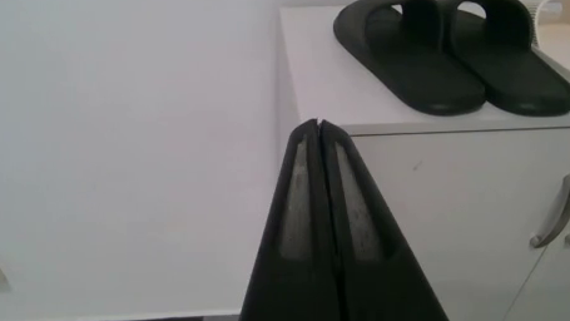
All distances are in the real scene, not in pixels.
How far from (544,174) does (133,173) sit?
24.39 inches

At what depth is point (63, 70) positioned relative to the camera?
59.9cm

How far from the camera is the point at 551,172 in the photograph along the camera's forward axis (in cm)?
38.8

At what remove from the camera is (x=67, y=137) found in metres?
0.663

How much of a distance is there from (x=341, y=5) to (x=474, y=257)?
388 mm

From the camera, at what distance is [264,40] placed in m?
0.604

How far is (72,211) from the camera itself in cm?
75.6

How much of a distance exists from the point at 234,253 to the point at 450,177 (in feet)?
1.953

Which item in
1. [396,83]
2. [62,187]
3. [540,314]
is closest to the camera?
[396,83]

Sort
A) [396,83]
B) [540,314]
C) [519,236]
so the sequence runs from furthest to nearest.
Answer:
1. [540,314]
2. [519,236]
3. [396,83]

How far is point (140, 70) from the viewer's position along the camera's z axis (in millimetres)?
613

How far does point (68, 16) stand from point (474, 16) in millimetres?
535

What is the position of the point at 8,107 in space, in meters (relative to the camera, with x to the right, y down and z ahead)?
(-0.434, -0.083, 0.622)

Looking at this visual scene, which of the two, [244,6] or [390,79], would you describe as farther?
[244,6]

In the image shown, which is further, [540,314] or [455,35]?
[540,314]

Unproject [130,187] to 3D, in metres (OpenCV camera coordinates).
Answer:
(-0.284, 0.049, 0.738)

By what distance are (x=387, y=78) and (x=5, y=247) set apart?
815mm

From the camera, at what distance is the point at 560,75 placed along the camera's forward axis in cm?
37.2

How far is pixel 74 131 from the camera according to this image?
65.8 cm

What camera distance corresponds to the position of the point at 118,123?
2.163ft

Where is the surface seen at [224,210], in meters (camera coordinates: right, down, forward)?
(-0.120, 0.096, 0.792)

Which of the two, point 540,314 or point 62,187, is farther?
point 62,187

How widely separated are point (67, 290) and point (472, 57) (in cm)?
92.1
